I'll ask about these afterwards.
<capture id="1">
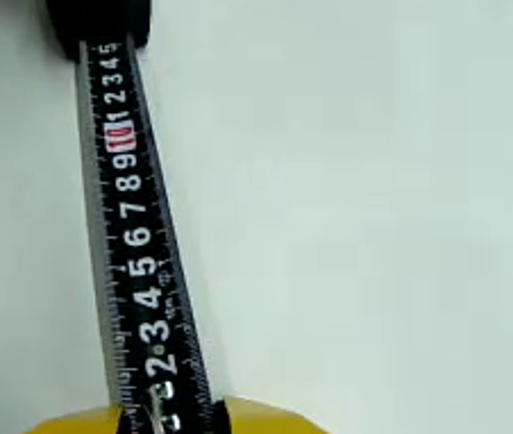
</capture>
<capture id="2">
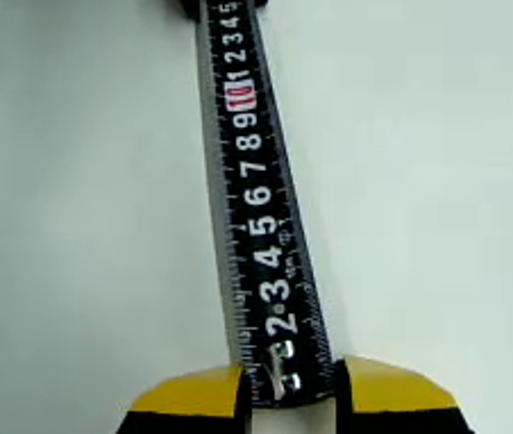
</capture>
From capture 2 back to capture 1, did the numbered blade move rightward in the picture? no
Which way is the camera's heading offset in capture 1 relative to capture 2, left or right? right
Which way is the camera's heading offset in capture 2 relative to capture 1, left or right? left
